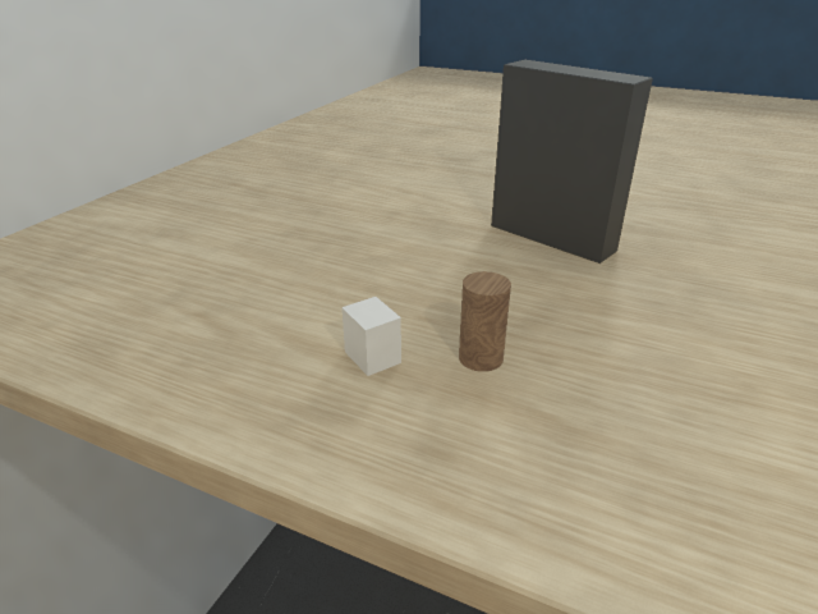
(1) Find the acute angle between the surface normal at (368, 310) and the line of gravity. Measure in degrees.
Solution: 0
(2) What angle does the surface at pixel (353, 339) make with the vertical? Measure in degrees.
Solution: 0
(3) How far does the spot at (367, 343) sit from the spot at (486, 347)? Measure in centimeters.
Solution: 8
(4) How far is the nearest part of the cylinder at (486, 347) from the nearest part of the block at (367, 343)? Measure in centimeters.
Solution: 4
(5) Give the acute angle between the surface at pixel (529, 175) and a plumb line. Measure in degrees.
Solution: 0
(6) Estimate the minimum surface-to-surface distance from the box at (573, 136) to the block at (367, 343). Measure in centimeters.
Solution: 23
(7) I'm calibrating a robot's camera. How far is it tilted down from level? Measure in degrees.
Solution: 32
